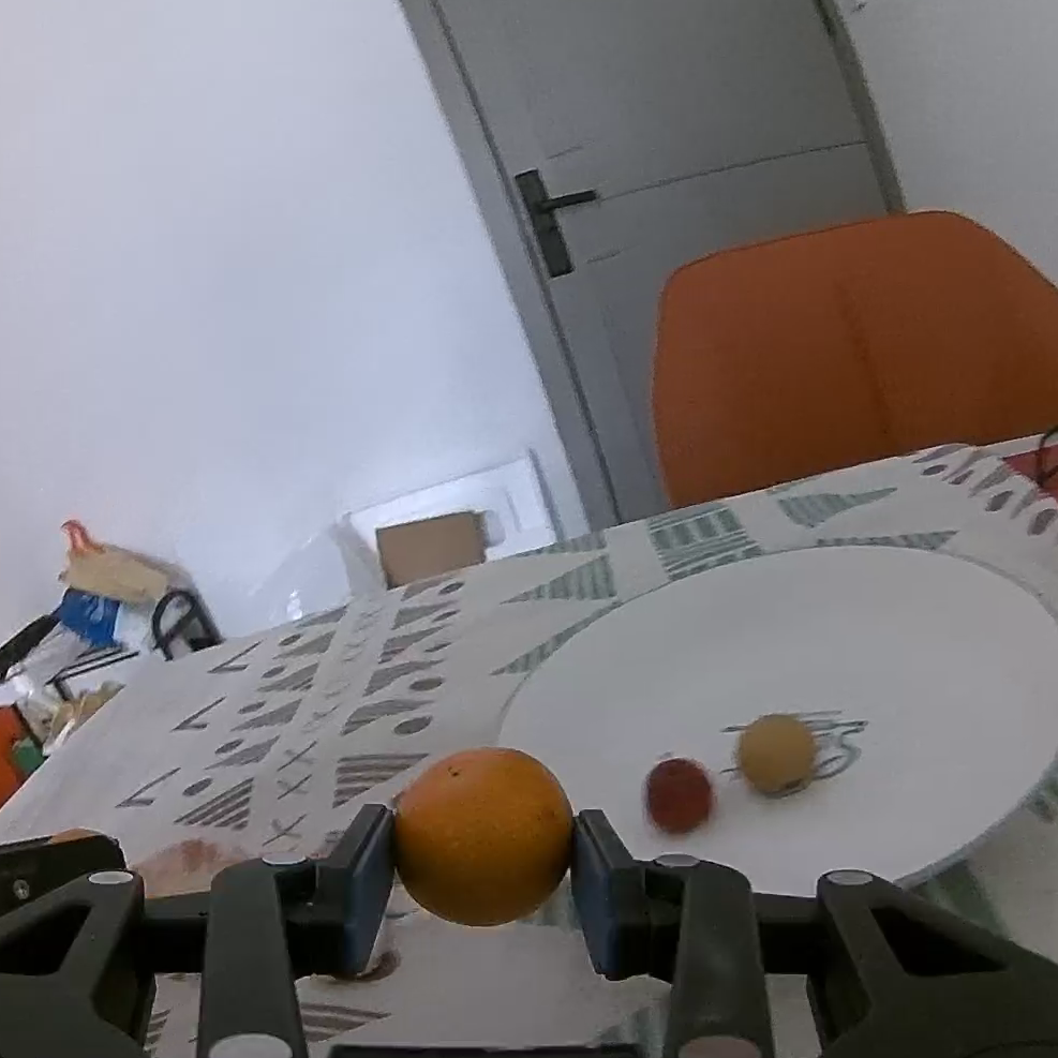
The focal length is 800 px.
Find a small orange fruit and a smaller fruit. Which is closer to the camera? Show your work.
Small orange fruit: at (485, 822), depth ~ 12.4 cm
Smaller fruit: at (675, 788), depth ~ 25.5 cm
Compare the depths: 12.4 < 25.5
Closer to the camera: small orange fruit
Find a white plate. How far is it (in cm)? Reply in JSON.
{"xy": [932, 676], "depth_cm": 26.6}
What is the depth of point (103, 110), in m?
1.47
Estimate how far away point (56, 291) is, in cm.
168.8
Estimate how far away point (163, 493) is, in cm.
190.0
